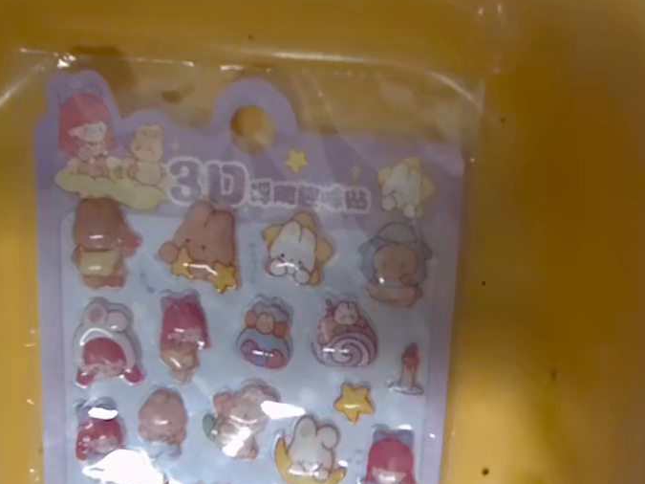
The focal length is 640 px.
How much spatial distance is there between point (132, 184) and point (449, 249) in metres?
0.069

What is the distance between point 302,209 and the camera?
13.9 centimetres

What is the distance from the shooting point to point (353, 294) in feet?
0.453

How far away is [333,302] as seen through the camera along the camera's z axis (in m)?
0.139

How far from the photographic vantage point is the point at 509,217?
0.131 metres

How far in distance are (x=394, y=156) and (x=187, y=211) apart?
46mm

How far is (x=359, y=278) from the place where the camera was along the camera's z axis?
0.138 meters

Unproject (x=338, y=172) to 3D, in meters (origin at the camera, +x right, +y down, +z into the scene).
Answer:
(0.004, -0.013, 0.137)

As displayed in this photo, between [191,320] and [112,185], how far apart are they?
0.032m

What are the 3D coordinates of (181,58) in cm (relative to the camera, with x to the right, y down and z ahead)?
(-2.9, -3.4, 14.1)

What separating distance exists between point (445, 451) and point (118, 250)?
8.3 centimetres

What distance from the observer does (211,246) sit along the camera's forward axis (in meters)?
0.142

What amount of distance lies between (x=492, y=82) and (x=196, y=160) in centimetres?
6.3

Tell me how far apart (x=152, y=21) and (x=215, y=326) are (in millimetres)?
59

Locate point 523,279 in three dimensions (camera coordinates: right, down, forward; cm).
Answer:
(4.2, 0.8, 13.0)

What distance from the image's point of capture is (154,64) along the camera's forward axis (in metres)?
0.142

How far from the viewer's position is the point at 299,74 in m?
0.137

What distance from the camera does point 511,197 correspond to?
131 millimetres
